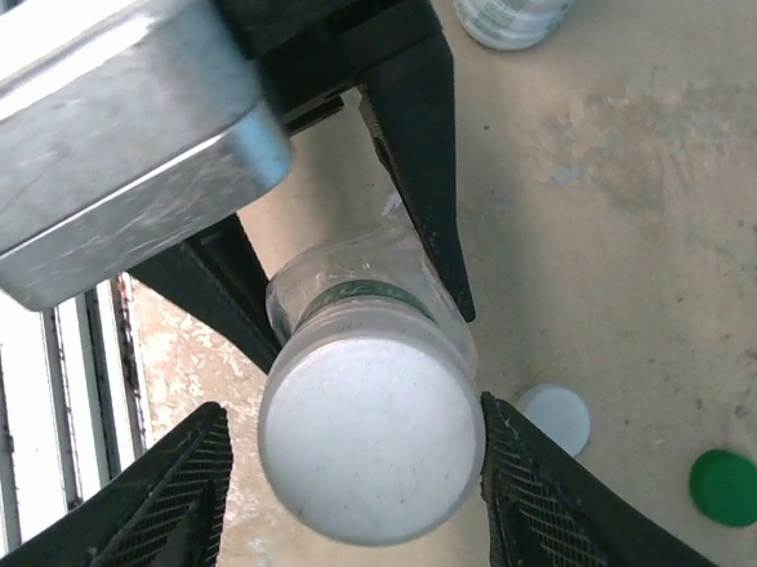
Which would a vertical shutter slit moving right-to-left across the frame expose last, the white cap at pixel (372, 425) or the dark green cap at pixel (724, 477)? the white cap
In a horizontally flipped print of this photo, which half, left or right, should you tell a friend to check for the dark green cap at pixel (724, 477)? left
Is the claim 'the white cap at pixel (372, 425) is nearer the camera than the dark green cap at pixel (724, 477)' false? no
